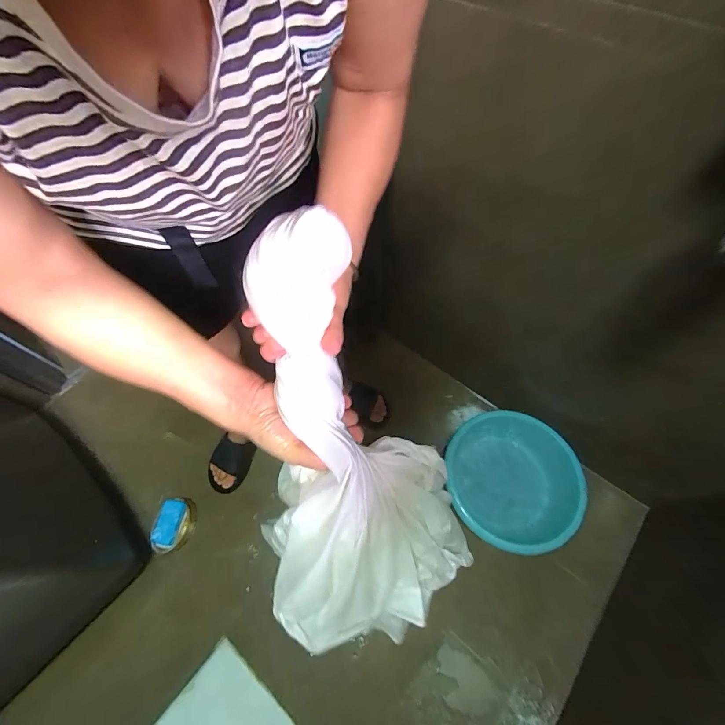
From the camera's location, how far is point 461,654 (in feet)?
2.729

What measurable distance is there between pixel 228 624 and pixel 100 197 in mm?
1027

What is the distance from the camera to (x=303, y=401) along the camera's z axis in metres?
0.309

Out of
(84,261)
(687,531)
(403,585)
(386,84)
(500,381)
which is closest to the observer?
(84,261)

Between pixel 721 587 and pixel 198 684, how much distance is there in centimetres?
116.9

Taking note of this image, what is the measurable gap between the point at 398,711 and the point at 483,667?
21.9cm

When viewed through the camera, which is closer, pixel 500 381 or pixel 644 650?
pixel 644 650

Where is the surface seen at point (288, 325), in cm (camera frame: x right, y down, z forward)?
(-6.3, -3.1, 29.4)

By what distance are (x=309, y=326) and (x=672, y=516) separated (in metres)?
1.029

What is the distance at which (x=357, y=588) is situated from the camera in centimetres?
36.0

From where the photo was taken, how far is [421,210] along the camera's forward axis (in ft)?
4.312

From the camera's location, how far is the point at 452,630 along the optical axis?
85.6cm

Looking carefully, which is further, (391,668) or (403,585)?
(391,668)

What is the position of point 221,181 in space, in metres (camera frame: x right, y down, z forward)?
(-0.105, -0.136, 0.257)

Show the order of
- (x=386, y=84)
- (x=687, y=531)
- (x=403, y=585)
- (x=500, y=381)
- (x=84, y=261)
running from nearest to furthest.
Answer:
(x=84, y=261), (x=386, y=84), (x=403, y=585), (x=687, y=531), (x=500, y=381)

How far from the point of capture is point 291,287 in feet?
0.916

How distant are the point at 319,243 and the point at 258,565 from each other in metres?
0.994

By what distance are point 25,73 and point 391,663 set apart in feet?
3.646

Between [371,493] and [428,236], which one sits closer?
[371,493]

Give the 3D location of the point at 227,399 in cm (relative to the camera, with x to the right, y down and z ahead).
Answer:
(-13.1, 3.6, 33.4)

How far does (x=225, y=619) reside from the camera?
34.61 inches

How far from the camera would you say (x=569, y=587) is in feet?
2.998

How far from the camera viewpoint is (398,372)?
134.1cm
